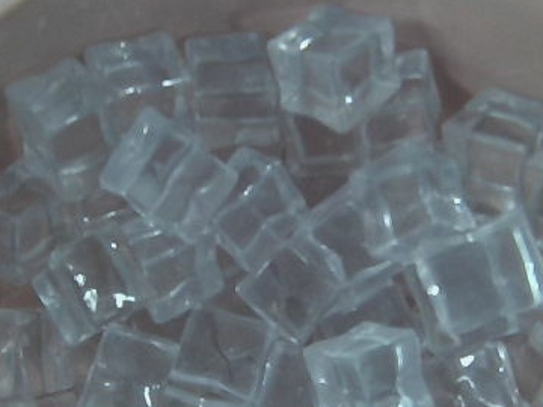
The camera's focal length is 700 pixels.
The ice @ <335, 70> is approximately 1.1 inches in width.
